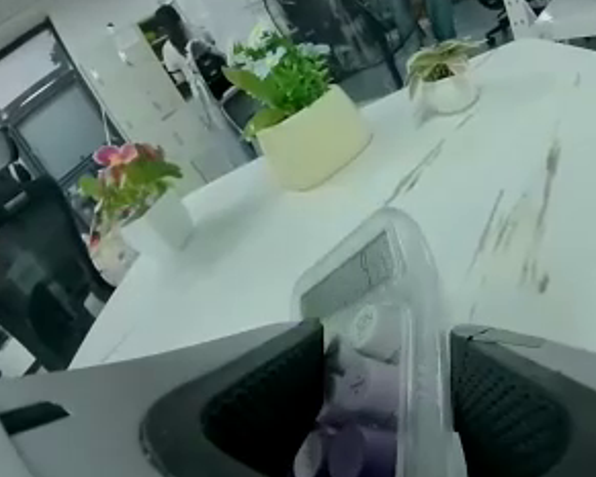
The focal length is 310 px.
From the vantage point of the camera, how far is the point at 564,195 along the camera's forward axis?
0.134m

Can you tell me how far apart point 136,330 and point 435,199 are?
314mm

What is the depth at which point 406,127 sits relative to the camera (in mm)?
315

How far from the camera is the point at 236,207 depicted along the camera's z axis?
1.363 ft

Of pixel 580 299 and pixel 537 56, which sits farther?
pixel 537 56

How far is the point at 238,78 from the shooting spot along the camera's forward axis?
308mm

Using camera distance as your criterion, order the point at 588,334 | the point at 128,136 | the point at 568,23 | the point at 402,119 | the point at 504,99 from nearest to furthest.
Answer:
the point at 588,334, the point at 504,99, the point at 402,119, the point at 568,23, the point at 128,136

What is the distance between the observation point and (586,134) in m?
0.147

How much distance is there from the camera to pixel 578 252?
110mm

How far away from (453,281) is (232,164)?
322.1 cm

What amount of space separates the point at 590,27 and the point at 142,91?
10.348 ft

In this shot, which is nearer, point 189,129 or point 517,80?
point 517,80

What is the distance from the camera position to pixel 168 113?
2756mm

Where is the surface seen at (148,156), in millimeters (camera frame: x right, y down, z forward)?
(-193, -96, 384)

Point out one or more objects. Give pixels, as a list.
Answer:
- calculator (369, 416)

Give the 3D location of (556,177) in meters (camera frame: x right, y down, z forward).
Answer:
(0.158, -0.033, 0.145)

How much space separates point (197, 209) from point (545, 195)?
1.544 ft

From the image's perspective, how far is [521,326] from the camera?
0.365 feet
